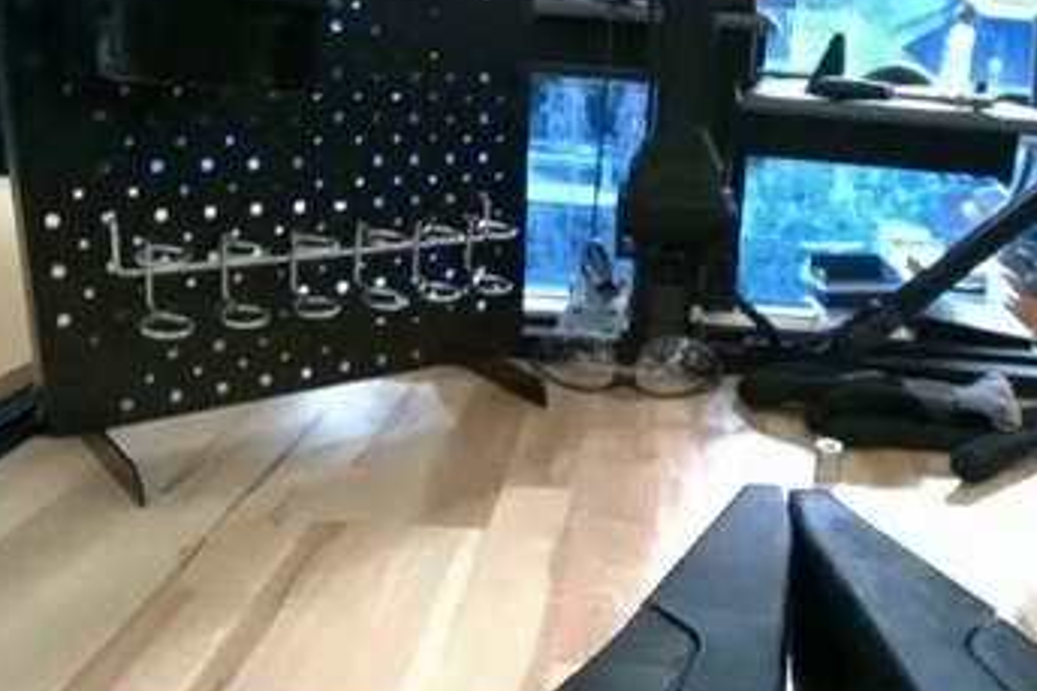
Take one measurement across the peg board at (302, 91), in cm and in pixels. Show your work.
Physical size ≈ 28.5 cm
Opposite edges: (6, 121), (525, 69)
Apparent size = √((525 - 6)² + (121 - 69)²) = 522 px
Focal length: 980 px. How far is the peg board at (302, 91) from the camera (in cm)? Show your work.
Depth = focal length · physical size / apparent size = 980 · 28.5 / 522 = 53.5 cm
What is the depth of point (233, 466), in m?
0.543
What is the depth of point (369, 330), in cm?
59.6
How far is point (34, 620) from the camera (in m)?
0.393
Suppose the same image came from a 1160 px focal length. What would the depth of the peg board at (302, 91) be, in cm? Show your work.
Depth = focal length · physical size / apparent size = 1160 · 28.5 / 522 = 63.3 cm
